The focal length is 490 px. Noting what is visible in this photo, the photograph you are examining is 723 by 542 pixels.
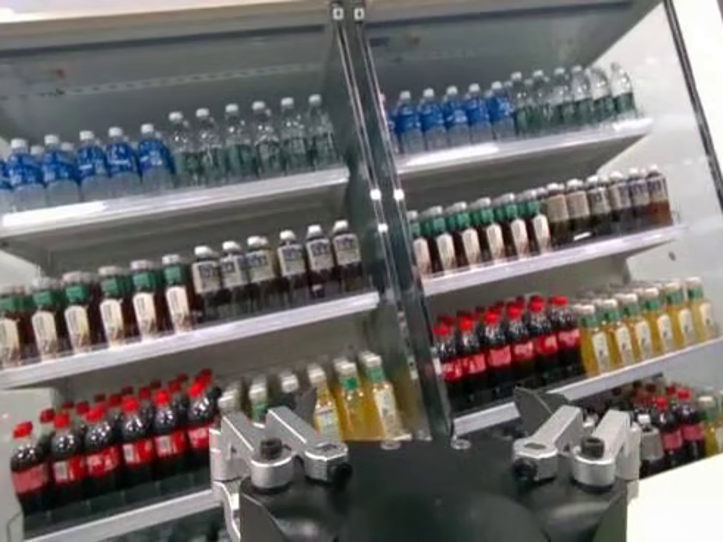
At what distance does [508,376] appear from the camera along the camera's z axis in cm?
127.0

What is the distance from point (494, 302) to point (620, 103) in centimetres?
73.9

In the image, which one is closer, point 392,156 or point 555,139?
point 392,156

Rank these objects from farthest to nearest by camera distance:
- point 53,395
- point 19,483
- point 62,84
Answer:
point 53,395, point 62,84, point 19,483

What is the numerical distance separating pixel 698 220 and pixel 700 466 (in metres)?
1.149

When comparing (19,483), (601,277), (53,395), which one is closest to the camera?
(19,483)

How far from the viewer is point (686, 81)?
1.342 metres

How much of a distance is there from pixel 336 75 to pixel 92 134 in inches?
25.09

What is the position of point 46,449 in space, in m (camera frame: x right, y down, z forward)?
(-0.692, 0.393, 1.088)

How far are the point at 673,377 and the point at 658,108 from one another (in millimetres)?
884

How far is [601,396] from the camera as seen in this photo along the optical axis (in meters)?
1.489

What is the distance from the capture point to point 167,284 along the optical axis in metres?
1.188

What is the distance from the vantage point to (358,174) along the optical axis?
1.192 metres

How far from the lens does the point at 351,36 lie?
1.198 m

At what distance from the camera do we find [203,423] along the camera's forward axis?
3.721 ft

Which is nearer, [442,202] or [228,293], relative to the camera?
[228,293]

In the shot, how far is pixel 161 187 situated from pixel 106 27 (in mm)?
367

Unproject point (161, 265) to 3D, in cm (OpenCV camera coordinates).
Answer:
(-49.0, -1.2, 121.5)

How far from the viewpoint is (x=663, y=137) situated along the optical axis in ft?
4.760

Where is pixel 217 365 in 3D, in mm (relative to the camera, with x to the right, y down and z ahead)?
(-421, 278, 1438)

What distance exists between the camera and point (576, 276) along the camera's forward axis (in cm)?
169.0

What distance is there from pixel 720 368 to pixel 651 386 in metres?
0.215
